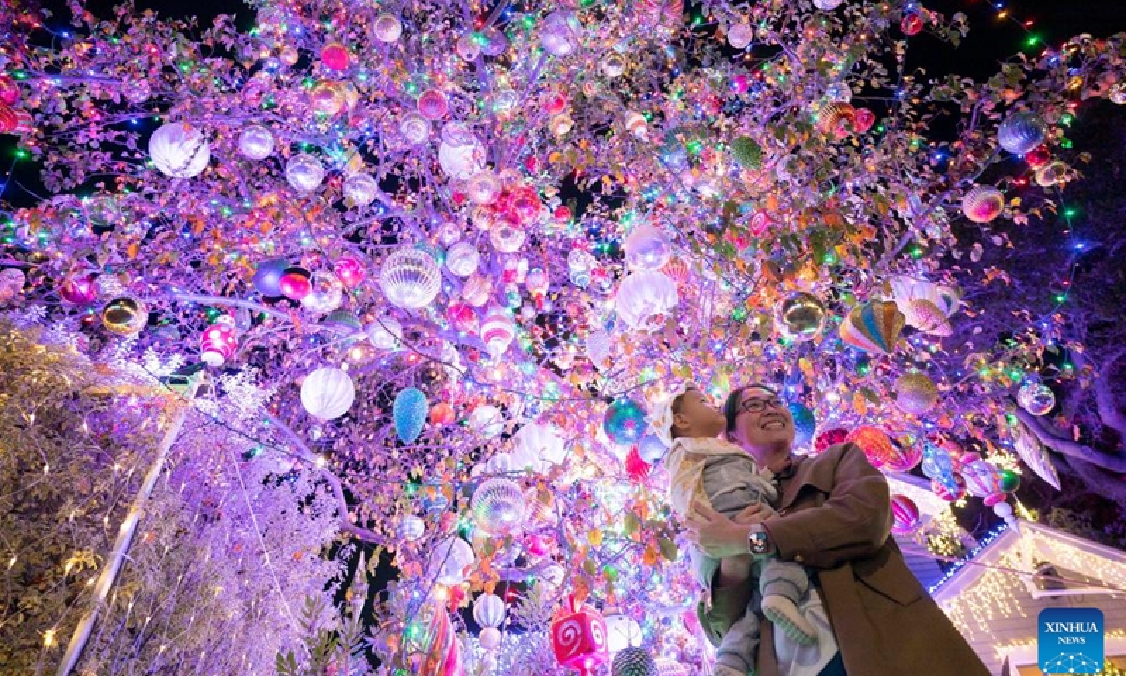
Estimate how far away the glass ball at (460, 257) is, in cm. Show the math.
Endpoints: (463, 241), (463, 278)
Real span ≈ 29.1 cm
Span in the image = 278 - 241 = 37 px
Focal length ≈ 650 px
Depth = focal length * real span / span in the image = 650 * 29.1 / 37 = 511.2 cm
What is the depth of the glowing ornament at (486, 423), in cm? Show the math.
Endpoints: (468, 421), (505, 421)
Real span ≈ 31.0 cm
Span in the image = 505 - 468 = 37 px
Depth = focal length * real span / span in the image = 650 * 31.0 / 37 = 544.6 cm
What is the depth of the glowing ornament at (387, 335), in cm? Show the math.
Endpoints: (367, 333), (402, 333)
Real span ≈ 27.2 cm
Span in the image = 402 - 367 = 35 px
Depth = focal length * real span / span in the image = 650 * 27.2 / 35 = 505.1 cm
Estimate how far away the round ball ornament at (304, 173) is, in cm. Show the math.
Endpoints: (284, 173), (325, 173)
Real span ≈ 30.9 cm
Span in the image = 325 - 284 = 41 px
Depth = focal length * real span / span in the image = 650 * 30.9 / 41 = 489.9 cm
